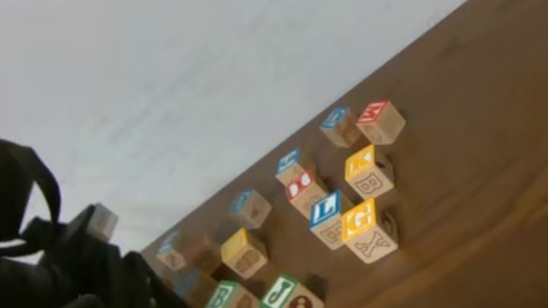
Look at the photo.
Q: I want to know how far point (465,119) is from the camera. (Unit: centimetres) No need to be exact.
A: about 40 centimetres
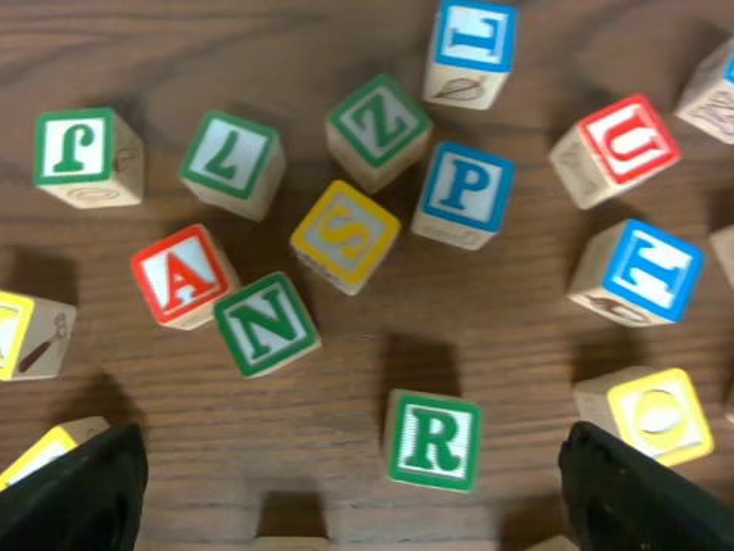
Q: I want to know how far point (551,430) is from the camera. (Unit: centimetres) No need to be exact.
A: about 20 centimetres
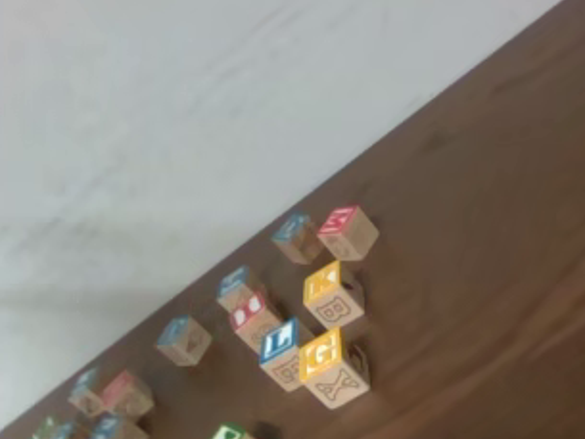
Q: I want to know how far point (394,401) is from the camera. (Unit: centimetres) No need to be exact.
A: about 34 centimetres
